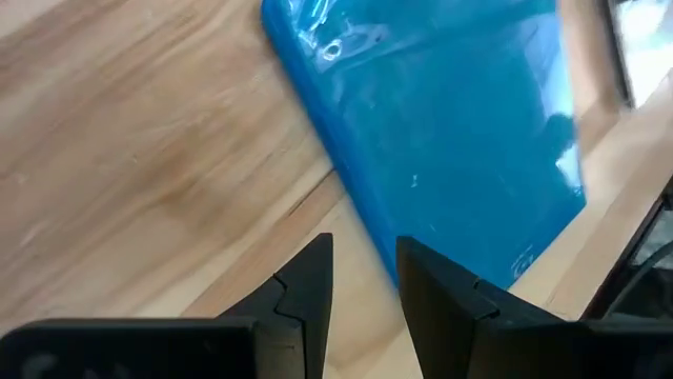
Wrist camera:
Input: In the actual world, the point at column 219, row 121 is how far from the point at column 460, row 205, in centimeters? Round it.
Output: About 11 cm.
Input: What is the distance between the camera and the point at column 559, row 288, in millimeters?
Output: Close to 239 mm.
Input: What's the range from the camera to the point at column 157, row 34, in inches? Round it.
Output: Looks like 4 in.
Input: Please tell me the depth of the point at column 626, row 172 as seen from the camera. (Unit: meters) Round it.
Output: Roughly 0.26 m from the viewpoint.
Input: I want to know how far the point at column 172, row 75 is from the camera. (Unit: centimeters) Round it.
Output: Approximately 10 cm.
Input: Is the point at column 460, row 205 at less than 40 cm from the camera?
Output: yep
